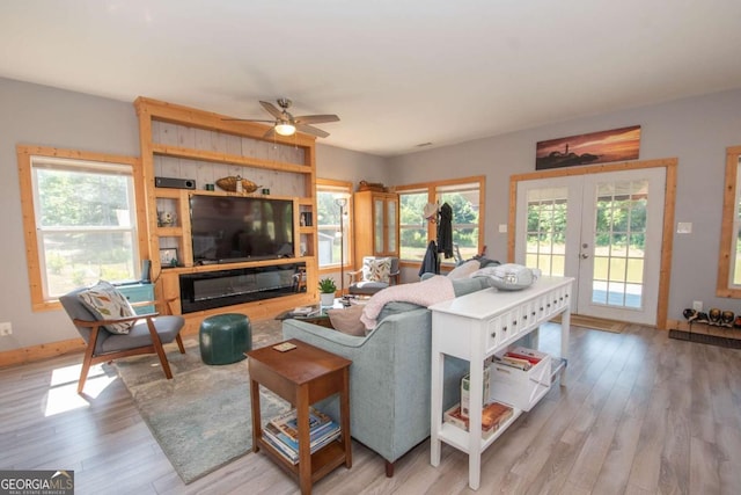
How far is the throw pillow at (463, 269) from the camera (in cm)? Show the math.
Edges: (450, 278), (479, 261)
Real size ≈ 29.1 cm
Size in pixels = √((479 - 450)² + (278 - 261)²) = 34 px
Focal length ≈ 330 px
Distance = focal length · real size / size in pixels = 330 · 29.1 / 34 = 282.4 cm
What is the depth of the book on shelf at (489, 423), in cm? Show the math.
Edges: (444, 421), (513, 409)
Real size ≈ 38.9 cm
Size in pixels = √((513 - 444)² + (421 - 409)²) = 70 px
Distance = focal length · real size / size in pixels = 330 · 38.9 / 70 = 183.4 cm
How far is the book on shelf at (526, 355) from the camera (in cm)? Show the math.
Edges: (507, 350), (544, 359)
Real size ≈ 25.3 cm
Size in pixels = √((544 - 507)² + (359 - 350)²) = 38 px
Distance = focal length · real size / size in pixels = 330 · 25.3 / 38 = 219.7 cm
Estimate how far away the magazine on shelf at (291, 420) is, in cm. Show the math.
Edges: (267, 427), (334, 420)
Real size ≈ 37.4 cm
Size in pixels = √((334 - 267)² + (427 - 420)²) = 67 px
Distance = focal length · real size / size in pixels = 330 · 37.4 / 67 = 184.2 cm
